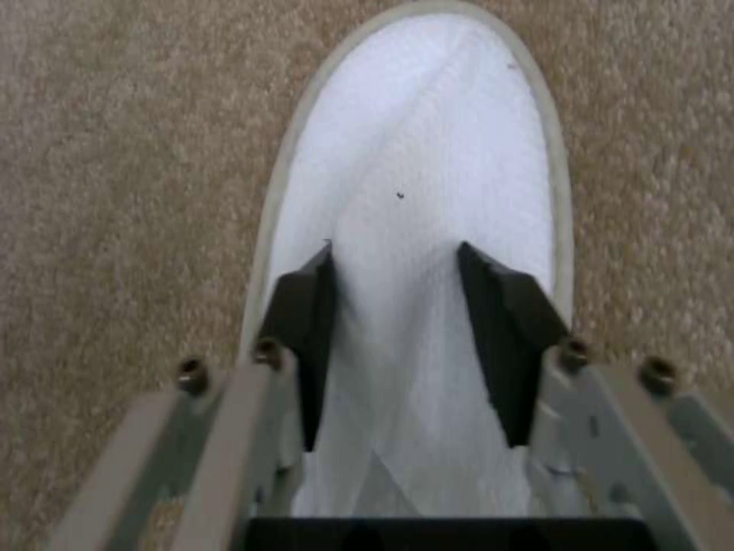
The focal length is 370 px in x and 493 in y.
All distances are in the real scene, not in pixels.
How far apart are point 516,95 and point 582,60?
0.110ft

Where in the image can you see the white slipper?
[428,184]

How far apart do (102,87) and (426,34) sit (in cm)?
16.3

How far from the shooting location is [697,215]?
0.405ft

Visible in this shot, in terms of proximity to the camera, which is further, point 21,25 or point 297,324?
point 21,25

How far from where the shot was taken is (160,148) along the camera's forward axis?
0.551ft

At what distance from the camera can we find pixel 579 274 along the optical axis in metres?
0.125

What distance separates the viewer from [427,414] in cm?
11.6

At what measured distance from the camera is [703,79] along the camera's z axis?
13.6 centimetres

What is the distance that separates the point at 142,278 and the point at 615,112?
0.189 meters

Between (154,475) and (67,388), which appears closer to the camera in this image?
(154,475)

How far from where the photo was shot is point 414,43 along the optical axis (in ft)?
0.485

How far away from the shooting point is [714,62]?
0.451ft

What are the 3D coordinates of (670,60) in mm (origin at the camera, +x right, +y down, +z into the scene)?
(116, -62, 140)

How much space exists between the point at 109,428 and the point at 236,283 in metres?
0.058

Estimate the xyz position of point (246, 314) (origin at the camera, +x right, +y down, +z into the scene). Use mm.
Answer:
(-44, 10, 136)

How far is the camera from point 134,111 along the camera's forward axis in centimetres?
17.9

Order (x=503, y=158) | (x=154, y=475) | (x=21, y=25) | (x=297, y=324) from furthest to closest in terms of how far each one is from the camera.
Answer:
1. (x=21, y=25)
2. (x=503, y=158)
3. (x=297, y=324)
4. (x=154, y=475)
